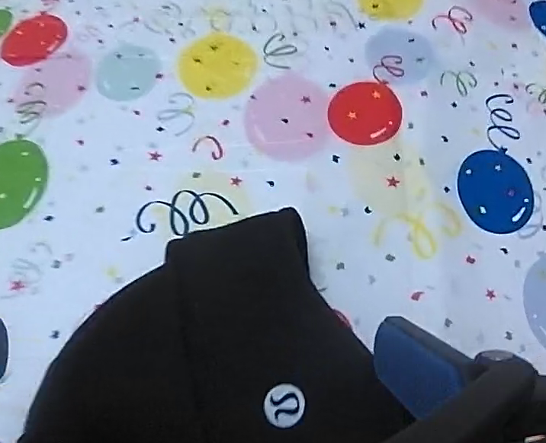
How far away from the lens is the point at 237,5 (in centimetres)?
31.3

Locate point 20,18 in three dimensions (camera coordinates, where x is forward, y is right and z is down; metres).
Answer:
(0.312, -0.155, -0.126)

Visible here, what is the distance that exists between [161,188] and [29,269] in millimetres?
67

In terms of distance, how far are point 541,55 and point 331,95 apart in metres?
0.135

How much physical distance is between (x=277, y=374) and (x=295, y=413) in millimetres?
14

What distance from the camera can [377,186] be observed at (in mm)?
243

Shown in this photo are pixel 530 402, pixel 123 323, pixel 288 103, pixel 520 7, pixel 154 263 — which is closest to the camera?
pixel 530 402

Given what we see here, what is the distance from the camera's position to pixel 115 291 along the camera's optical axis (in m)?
0.216

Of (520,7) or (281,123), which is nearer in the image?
(281,123)

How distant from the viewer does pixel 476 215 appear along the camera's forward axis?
0.236 meters

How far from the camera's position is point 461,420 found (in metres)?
0.075

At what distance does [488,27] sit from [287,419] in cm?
25.1

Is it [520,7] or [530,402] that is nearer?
[530,402]

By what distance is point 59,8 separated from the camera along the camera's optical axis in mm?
316

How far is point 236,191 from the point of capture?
0.794 feet

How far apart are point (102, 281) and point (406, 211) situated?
5.04 inches

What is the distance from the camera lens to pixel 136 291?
191 mm

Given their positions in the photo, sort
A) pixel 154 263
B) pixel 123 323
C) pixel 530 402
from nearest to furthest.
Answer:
1. pixel 530 402
2. pixel 123 323
3. pixel 154 263

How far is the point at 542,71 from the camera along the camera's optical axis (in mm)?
287

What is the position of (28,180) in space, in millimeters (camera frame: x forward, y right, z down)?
(244, -112, -18)

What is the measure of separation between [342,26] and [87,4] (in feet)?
0.511

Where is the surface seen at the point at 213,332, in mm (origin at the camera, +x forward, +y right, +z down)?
(178, -18, 35)

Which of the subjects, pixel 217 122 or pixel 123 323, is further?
pixel 217 122
